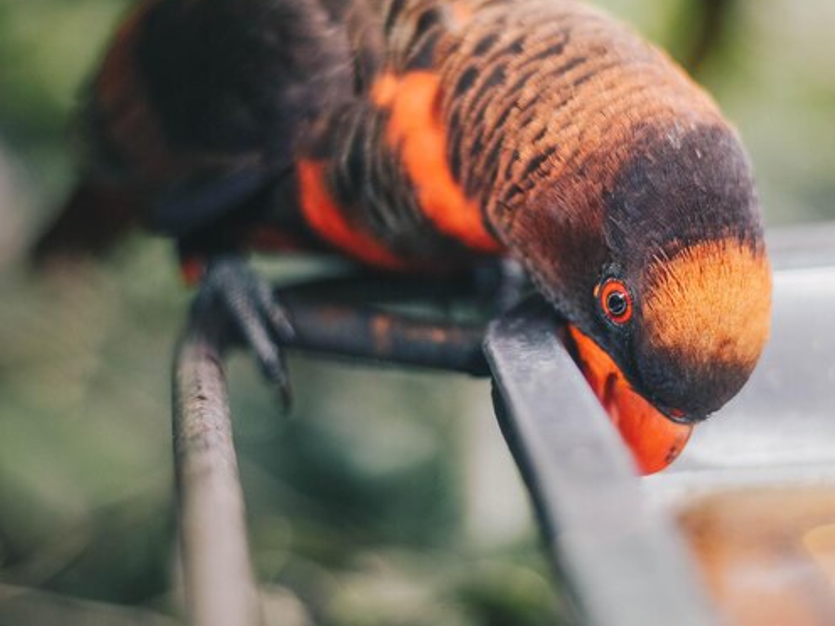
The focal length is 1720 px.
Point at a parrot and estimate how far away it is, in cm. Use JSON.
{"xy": [434, 157], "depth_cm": 32.7}
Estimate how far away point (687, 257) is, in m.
0.262
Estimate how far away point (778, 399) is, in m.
0.300
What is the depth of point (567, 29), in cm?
31.7
